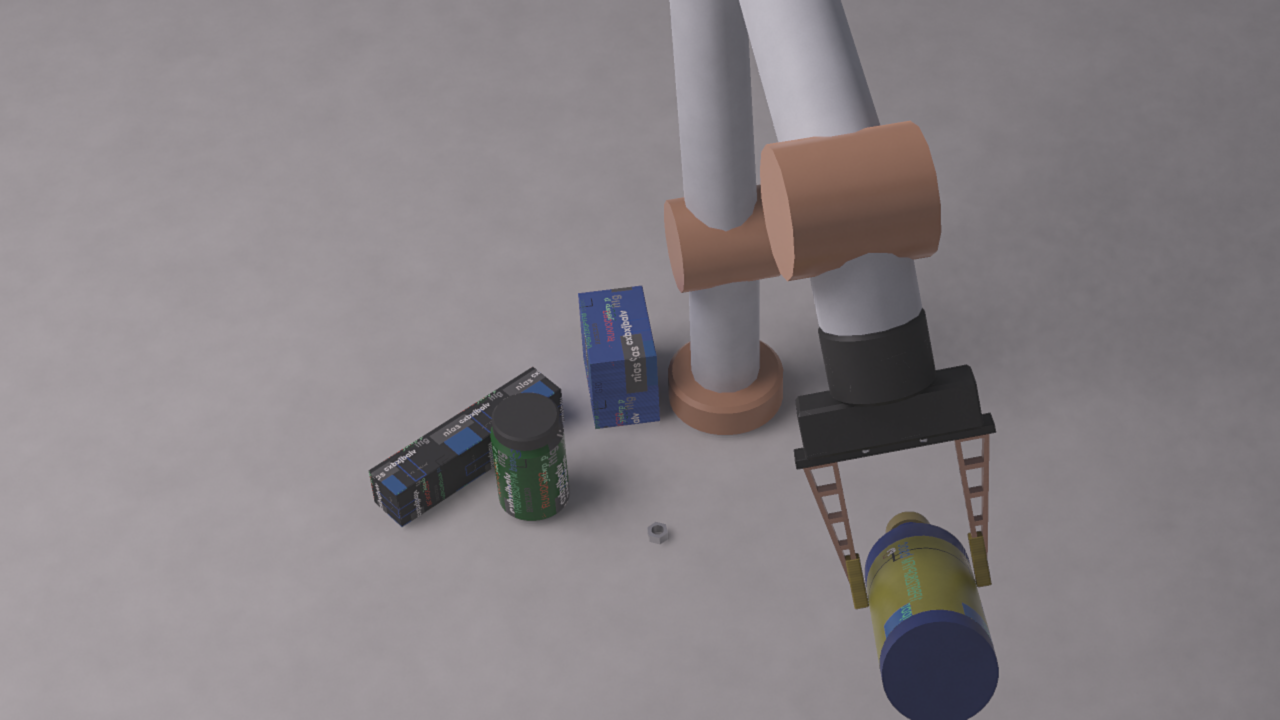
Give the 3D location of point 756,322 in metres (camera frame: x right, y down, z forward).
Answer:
(0.099, -0.032, 1.814)

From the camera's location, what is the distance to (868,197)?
116.3 cm

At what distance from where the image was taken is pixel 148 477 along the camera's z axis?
1855 millimetres

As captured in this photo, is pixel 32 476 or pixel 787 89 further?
pixel 32 476

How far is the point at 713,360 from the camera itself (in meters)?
1.826

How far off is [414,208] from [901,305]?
98.4cm

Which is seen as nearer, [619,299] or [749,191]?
[749,191]

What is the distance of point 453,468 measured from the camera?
1.806m

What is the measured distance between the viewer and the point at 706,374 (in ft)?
6.043

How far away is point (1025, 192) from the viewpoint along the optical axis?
6.819 ft

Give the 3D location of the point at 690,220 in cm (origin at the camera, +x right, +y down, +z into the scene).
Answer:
(4.1, -11.3, 172.7)

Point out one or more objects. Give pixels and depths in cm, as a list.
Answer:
- nut (657, 528): 178.3 cm

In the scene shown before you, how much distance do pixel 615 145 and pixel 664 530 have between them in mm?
526

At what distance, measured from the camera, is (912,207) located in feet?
3.828

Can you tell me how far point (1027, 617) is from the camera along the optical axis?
170.6cm

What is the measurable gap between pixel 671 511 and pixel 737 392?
0.412 feet

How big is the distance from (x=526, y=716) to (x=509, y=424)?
0.240 metres

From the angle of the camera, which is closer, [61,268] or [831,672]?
[831,672]
